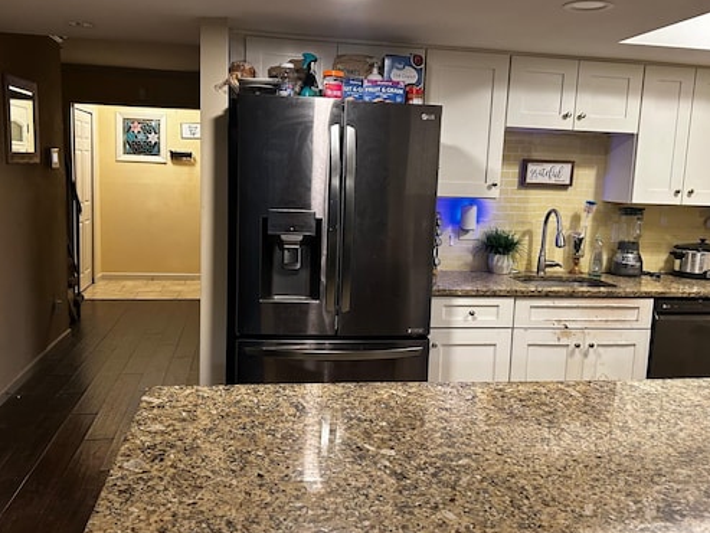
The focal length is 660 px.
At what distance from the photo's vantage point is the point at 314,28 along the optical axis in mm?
3158

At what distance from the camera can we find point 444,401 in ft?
5.64

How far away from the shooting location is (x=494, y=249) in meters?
3.97

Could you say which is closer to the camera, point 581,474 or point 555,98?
point 581,474

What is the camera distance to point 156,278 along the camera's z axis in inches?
318

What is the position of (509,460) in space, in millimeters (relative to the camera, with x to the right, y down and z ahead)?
(320, 402, 1367)

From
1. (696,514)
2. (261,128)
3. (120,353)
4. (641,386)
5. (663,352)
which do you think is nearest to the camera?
(696,514)

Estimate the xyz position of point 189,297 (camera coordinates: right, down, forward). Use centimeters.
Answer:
(-185, 35, 736)

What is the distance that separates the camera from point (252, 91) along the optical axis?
2991mm

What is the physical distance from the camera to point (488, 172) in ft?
12.0

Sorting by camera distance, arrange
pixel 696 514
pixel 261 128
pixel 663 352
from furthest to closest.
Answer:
pixel 663 352 > pixel 261 128 > pixel 696 514

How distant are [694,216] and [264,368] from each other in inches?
118

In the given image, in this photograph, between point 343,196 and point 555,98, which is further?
point 555,98

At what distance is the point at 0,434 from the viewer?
142 inches

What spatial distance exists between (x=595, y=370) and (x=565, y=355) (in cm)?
21

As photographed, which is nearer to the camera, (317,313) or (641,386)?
(641,386)

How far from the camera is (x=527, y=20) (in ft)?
9.42

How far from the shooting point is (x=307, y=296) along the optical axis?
3.08 meters

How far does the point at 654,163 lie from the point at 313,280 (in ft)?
7.20

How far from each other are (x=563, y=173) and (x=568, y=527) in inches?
129

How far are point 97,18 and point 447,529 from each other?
2902 mm

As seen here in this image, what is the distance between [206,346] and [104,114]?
209 inches

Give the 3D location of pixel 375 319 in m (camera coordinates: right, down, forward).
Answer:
(0.10, 0.25, 3.12)
